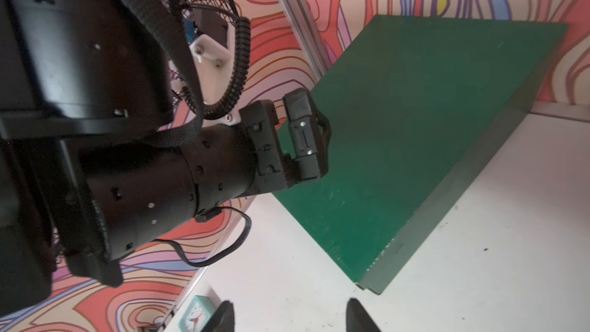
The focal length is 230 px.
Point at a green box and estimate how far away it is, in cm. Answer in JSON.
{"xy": [419, 134], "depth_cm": 27.3}
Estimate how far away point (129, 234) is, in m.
0.13
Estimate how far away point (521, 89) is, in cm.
25.4
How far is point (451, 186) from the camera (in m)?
0.27
